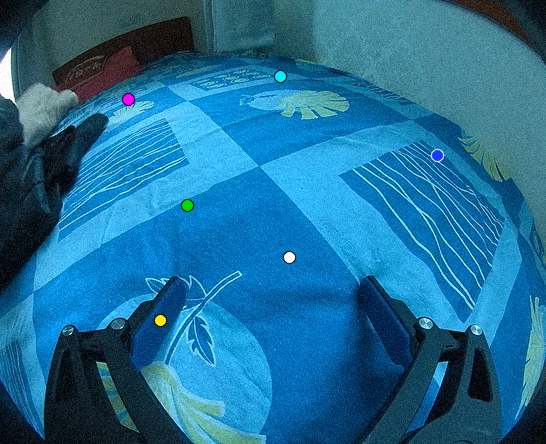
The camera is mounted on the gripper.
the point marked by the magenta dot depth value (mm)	379
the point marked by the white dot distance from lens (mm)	113
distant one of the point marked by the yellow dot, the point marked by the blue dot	point marked by the blue dot
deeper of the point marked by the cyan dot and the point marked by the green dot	point marked by the cyan dot
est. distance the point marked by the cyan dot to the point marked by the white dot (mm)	399
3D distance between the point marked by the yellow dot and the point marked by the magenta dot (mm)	571
